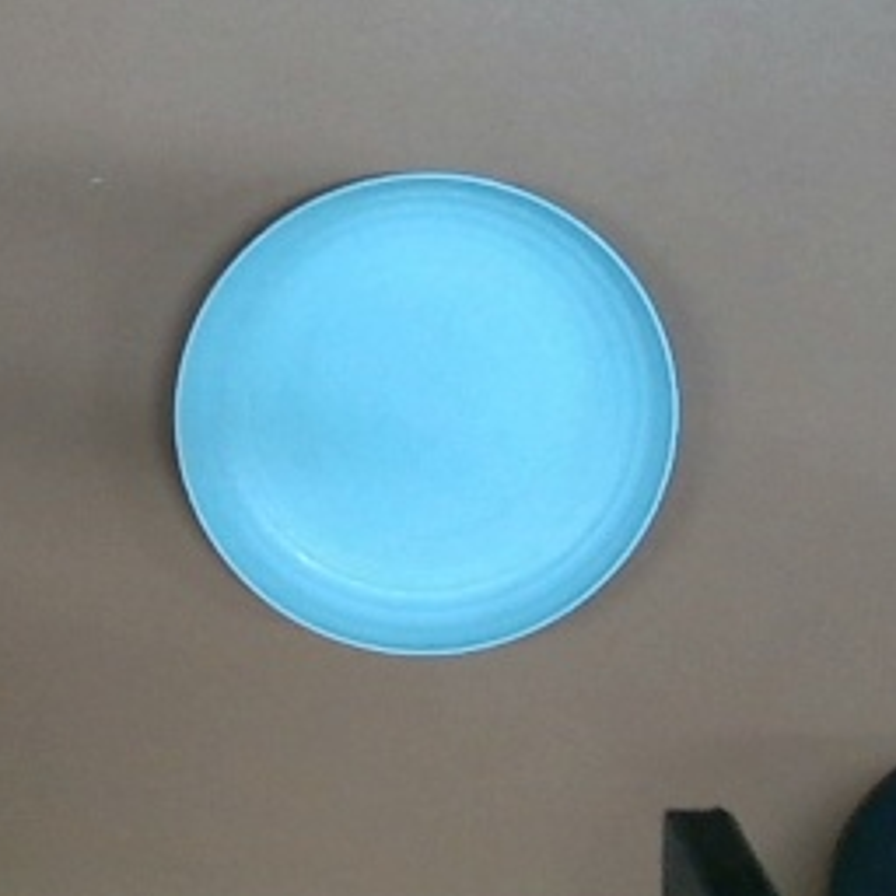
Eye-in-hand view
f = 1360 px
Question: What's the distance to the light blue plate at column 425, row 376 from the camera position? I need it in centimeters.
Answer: approximately 55.2 cm

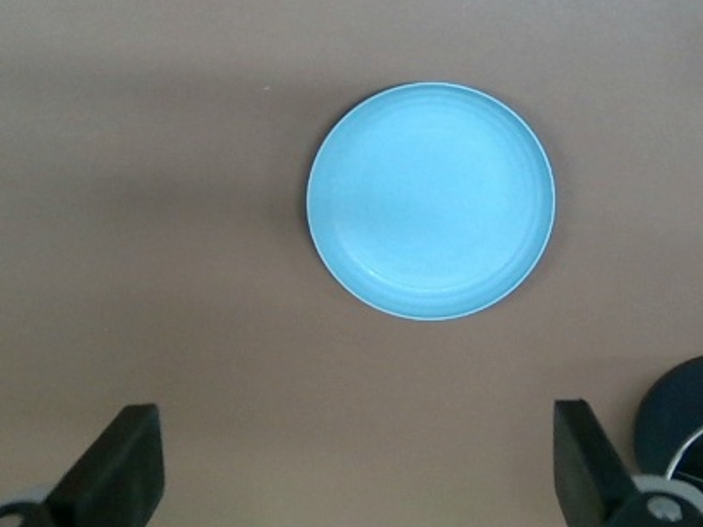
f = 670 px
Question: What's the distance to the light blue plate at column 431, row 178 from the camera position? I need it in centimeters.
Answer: approximately 55.0 cm

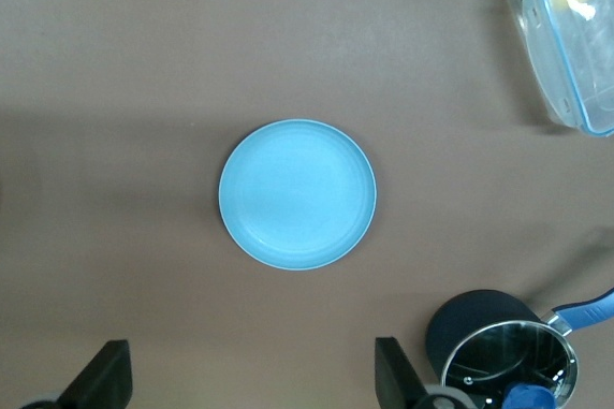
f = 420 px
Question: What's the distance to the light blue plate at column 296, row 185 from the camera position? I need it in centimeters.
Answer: approximately 54.1 cm

